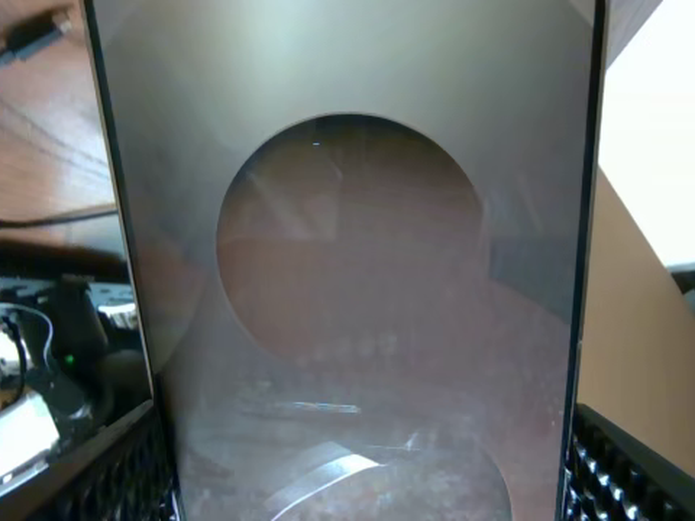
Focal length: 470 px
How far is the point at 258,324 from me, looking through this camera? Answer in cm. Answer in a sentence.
From the lens, the point at 258,324 is about 8.7cm away.
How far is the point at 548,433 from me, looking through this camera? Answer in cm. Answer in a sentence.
From the lens, the point at 548,433 is about 8.6cm away.
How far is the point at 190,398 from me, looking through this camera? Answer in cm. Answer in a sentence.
From the lens, the point at 190,398 is about 9.0cm away.
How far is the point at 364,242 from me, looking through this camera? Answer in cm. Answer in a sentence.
From the lens, the point at 364,242 is about 8.2cm away.
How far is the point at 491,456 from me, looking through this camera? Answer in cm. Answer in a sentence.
From the lens, the point at 491,456 is about 8.7cm away.
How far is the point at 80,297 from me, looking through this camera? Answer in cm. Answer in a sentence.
From the lens, the point at 80,297 is about 44.5cm away.
